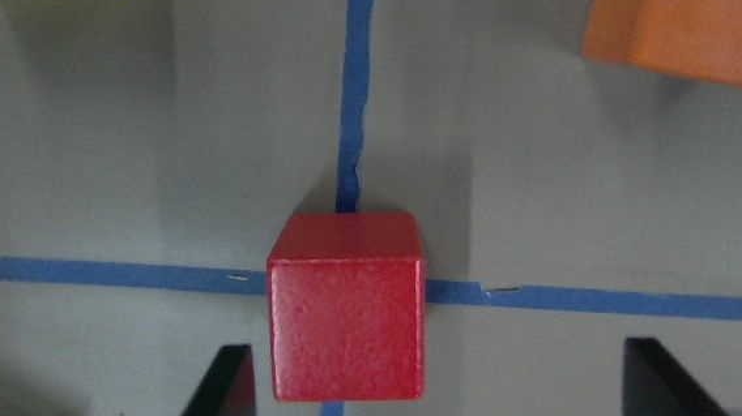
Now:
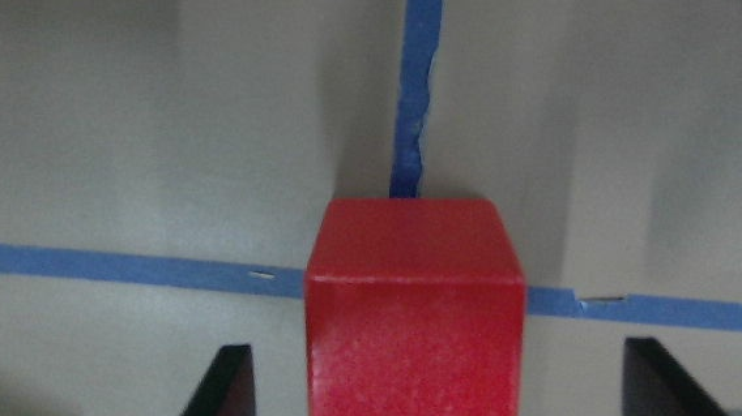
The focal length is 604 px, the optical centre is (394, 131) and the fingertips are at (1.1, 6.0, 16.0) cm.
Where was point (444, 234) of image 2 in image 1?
[372, 233]
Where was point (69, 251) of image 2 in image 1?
[87, 262]
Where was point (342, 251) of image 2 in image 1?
[295, 244]
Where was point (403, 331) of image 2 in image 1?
[338, 298]
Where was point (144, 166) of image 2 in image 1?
[147, 193]
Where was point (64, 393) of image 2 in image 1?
[77, 382]
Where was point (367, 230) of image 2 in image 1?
[315, 231]
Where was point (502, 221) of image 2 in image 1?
[419, 227]
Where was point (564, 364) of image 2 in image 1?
[476, 343]
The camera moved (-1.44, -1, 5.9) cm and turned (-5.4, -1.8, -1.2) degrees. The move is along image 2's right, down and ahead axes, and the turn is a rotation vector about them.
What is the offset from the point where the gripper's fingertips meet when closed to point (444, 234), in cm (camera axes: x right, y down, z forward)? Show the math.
Same point in image 1: (372, 233)
Lens distortion: small
Corrected for the turn = (372, 233) rotated by (5.4, 1.8, 1.2) degrees = (390, 175)
Parallax in y = 175 - 234 = -59 px
Pixels from centre = 175 - 131 = 44 px
Depth = (focal length * move down - pixels from centre * move ahead) / parallax = (604 * (-1) - 44 * 5.9) / (-59) = (-604 - 259.6) / (-59) = -863.6 / (-59) = 14.6 cm
Right of the camera = (x - centre x) * depth / focal length = (444 - 394) * 14.6 / 604 = 1.2 cm
Down from the camera = (y - centre y) * depth / focal length = (234 - 131) * 14.6 / 604 = 2.5 cm
Offset = (right, down, depth) - fingertips = (1.2, 2.5, 14.6) - (1.1, 6.0, 16.0) = (0.1, -3.5, -1.4) cm
Would closing now pinch that exact spot? no
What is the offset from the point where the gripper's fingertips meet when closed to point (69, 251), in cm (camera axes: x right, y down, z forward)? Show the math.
Same point in image 1: (87, 262)
Lens distortion: small
Corrected for the turn = (87, 262) rotated by (5.4, 1.8, 1.2) degrees = (113, 196)
Parallax in y = 196 - 251 = -55 px
Pixels from centre = 196 - 131 = 65 px
Depth = (focal length * move down - pixels from centre * move ahead) / parallax = (604 * (-1) - 65 * 5.9) / (-55) = (-604 - 383.5) / (-55) = -987.5 / (-55) = 18.0 cm
Right of the camera = (x - centre x) * depth / focal length = (69 - 394) * 18.0 / 604 = -9.7 cm
Down from the camera = (y - centre y) * depth / focal length = (251 - 131) * 18.0 / 604 = 3.6 cm
Offset = (right, down, depth) - fingertips = (-9.7, 3.6, 18.0) - (1.1, 6.0, 16.0) = (-10.8, -2.4, 2.0) cm
Would closing now pinch that exact spot? no
